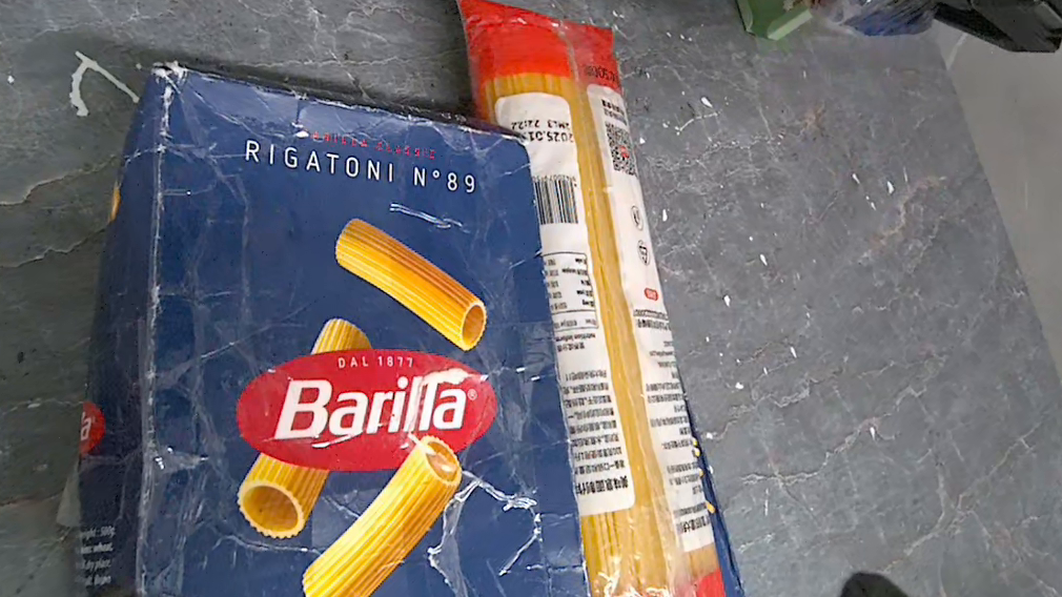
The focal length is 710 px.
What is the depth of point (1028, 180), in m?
0.699
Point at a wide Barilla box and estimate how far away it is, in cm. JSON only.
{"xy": [330, 512], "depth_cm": 20.9}
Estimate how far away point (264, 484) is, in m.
0.201
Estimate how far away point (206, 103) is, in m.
0.220
